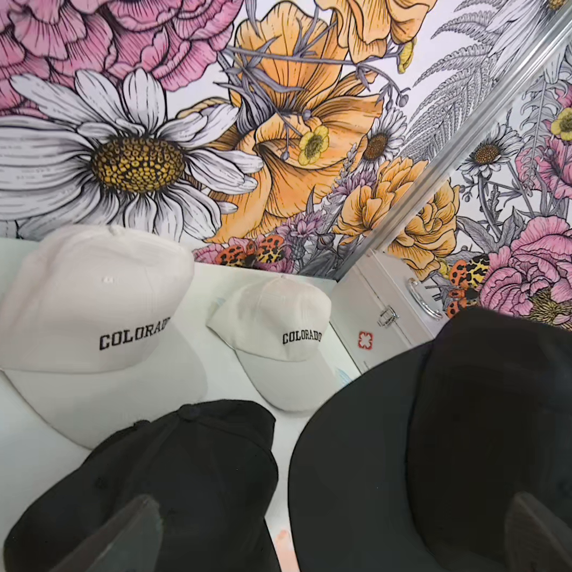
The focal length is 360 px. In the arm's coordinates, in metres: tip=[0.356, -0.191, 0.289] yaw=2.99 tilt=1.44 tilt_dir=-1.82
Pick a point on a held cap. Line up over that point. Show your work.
Held cap: at (502, 447)
Where the gripper would land: below the picture
Error right in the picture ≈ 0.106 m
Error up in the picture ≈ 0.065 m
Picture right, in the arm's axes = (cos(yaw), sin(yaw)) = (cos(2.99), sin(2.99)) = (-0.989, 0.151)
Picture up, in the arm's axes = (-sin(yaw), cos(yaw)) = (-0.151, -0.989)
Move = error right × picture right + error up × picture up = 0.106 × (-0.989, 0.151) + 0.065 × (-0.151, -0.989) = (-0.115, -0.048) m
Goal = tip + move = (0.356, -0.191) + (-0.115, -0.048) = (0.241, -0.239) m
Distance to move = √((-0.115)² + (-0.048)²) = 0.125 m
Already lined up (within 0.02 m)? 0.125 ≥ 0.02, so no
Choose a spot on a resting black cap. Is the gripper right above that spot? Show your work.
Resting black cap: at (179, 502)
Where the gripper would land: below the picture
Error right in the picture ≈ 0.009 m
Error up in the picture ≈ 0.081 m
Picture right, in the arm's axes = (cos(yaw), sin(yaw)) = (cos(2.99), sin(2.99)) = (-0.989, 0.151)
Picture up, in the arm's axes = (-sin(yaw), cos(yaw)) = (-0.151, -0.989)
Move = error right × picture right + error up × picture up = 0.009 × (-0.989, 0.151) + 0.081 × (-0.151, -0.989) = (-0.021, -0.079) m
Goal = tip + move = (0.356, -0.191) + (-0.021, -0.079) = (0.335, -0.270) m
Distance to move = √((-0.021)² + (-0.079)²) = 0.082 m
Lined up (within 0.02 m)? 0.082 ≥ 0.02, so no
